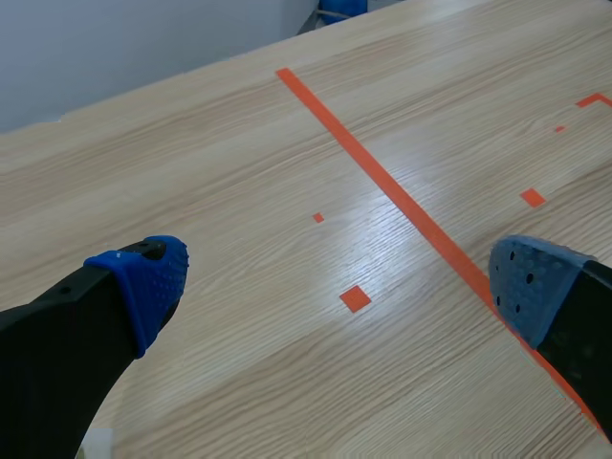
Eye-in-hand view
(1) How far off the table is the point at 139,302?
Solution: 21.2cm
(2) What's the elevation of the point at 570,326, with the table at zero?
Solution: 21.8cm
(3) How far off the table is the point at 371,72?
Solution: 0.0cm
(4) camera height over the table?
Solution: 29.9cm
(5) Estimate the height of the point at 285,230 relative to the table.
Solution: 0.0cm
